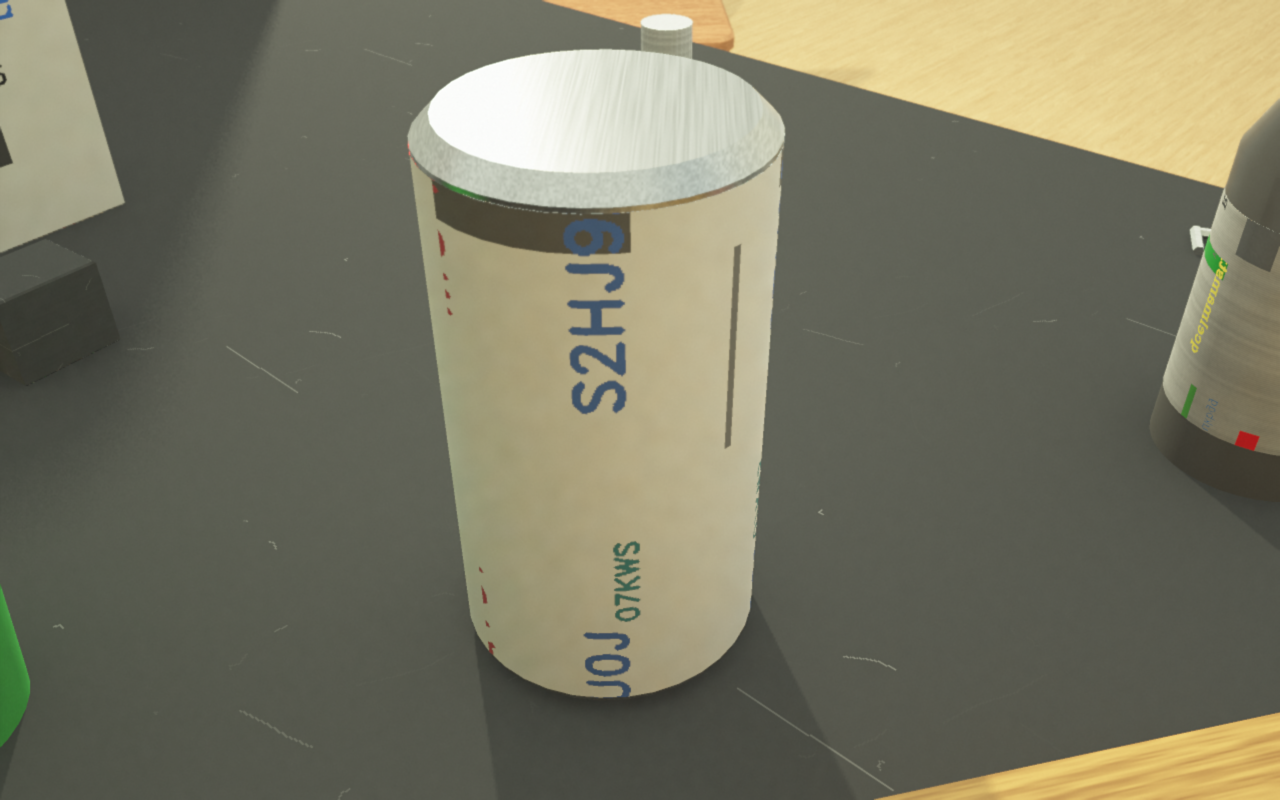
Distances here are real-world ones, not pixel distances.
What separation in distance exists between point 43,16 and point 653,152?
1.040 ft

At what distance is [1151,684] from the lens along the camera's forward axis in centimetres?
24.5

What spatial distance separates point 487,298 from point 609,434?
32 millimetres

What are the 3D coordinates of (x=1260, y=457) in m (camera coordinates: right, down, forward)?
(0.159, 0.015, 0.288)

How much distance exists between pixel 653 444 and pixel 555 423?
0.018 meters

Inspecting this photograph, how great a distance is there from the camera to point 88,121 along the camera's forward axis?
42.0 centimetres

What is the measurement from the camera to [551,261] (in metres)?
0.177

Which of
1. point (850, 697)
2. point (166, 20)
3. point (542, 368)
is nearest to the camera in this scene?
point (542, 368)

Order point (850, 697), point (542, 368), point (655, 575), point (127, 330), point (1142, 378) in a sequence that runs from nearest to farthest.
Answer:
point (542, 368)
point (655, 575)
point (850, 697)
point (1142, 378)
point (127, 330)

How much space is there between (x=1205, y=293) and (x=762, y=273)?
0.496 feet

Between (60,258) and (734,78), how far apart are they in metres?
0.242

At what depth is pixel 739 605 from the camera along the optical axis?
0.244m

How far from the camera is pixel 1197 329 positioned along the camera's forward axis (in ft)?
0.951

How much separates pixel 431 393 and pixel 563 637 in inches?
5.08

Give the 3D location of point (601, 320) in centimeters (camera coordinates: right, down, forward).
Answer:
(-0.6, -1.3, 18.3)

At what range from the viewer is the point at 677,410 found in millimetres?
197

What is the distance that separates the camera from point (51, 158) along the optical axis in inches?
16.27

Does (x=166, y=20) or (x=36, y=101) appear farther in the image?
(x=166, y=20)

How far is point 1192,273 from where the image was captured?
0.394 meters

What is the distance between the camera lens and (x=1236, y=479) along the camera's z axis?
0.964ft

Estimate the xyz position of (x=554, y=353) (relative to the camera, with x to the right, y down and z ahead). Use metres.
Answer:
(-0.014, -0.008, 0.187)

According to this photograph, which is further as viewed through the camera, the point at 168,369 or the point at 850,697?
the point at 168,369
